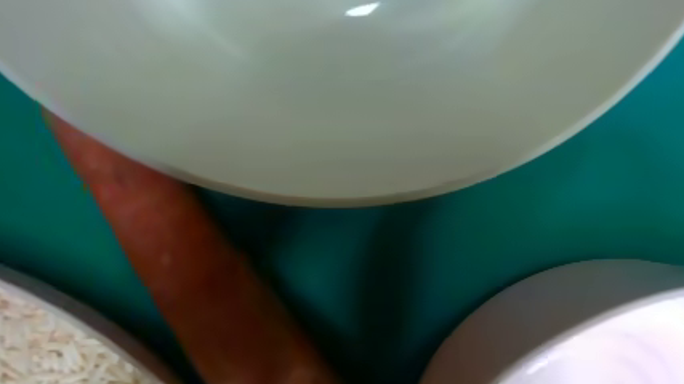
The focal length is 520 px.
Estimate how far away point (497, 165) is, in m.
0.08
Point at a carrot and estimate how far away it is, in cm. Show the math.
Location: (257, 360)
Edges: (185, 349), (266, 287)
Size in pixels = √((266 − 185)² + (349 − 287)²) = 102 px
Physical size ≈ 2.2 cm
Distance = focal length × physical size / size in pixels = 520 × 2.2 / 102 = 11.2 cm
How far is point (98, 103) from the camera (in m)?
0.07
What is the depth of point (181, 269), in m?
0.11
